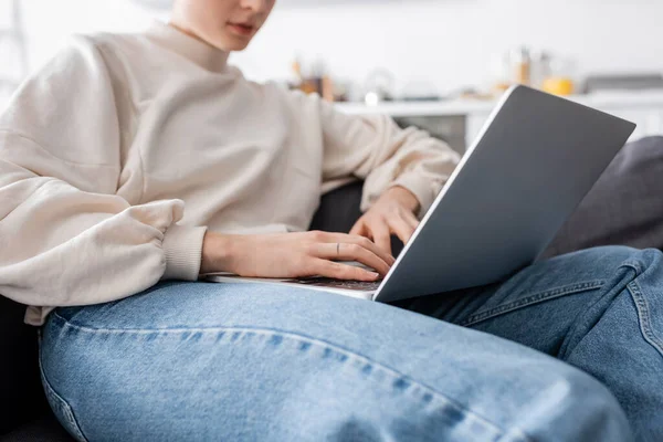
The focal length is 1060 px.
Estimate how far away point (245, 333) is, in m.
0.889
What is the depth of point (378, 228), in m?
1.318
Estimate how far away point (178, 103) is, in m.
1.293
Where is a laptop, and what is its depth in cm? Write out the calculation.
Pixel: (495, 199)
Opposite edges: (207, 279), (614, 116)
Apparent span = sqrt((614 - 207)^2 + (279 - 116)^2) = 438 px
Real span: about 43.0 cm
Depth = focal length * real span / apparent span = 1060 * 43.0 / 438 = 104.1 cm
